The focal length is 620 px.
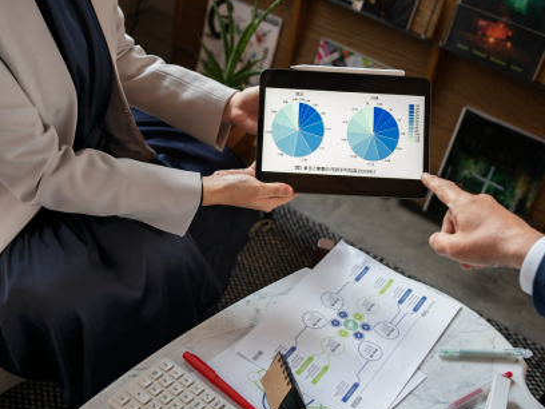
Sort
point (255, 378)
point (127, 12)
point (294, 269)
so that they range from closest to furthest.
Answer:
point (255, 378)
point (294, 269)
point (127, 12)

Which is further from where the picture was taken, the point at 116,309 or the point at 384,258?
the point at 384,258

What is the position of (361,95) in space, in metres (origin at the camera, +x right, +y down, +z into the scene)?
(0.18, -0.22, 1.28)

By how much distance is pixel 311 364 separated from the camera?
3.59 ft

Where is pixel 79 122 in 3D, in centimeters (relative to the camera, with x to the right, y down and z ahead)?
(-41, -17, 128)

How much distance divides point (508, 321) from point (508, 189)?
1.50ft

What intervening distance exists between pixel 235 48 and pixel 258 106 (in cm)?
83

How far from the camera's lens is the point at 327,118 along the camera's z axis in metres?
1.28

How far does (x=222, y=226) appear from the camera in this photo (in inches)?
59.3

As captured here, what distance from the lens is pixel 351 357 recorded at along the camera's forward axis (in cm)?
113

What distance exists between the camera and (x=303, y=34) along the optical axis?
2420mm

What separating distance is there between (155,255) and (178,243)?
0.07 metres

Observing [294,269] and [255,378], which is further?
[294,269]

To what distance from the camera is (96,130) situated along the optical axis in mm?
1360

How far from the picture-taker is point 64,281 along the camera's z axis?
3.77 feet

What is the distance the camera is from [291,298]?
48.6 inches

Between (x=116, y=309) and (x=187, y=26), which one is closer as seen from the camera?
(x=116, y=309)

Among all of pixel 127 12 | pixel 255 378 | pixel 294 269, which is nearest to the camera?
pixel 255 378

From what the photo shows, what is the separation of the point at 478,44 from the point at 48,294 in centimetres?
151

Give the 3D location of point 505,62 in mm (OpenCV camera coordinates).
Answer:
(719, -440, 1944)

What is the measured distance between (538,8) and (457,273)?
2.88 ft

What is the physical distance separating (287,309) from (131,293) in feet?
1.01

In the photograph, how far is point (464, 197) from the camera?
1.10m
